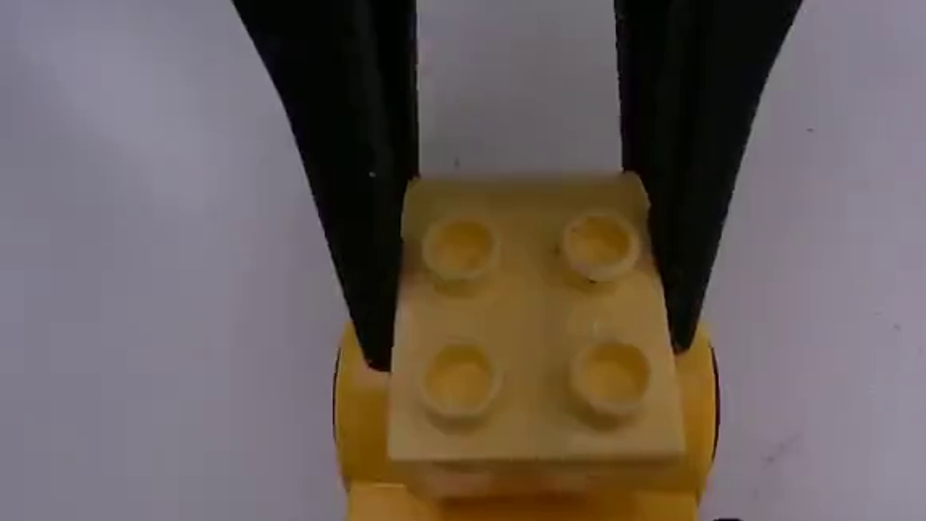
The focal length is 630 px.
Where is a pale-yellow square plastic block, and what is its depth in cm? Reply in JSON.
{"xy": [536, 378], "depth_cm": 7.3}
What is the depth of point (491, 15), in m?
0.20
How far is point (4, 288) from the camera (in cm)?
14.3
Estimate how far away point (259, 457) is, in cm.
11.9
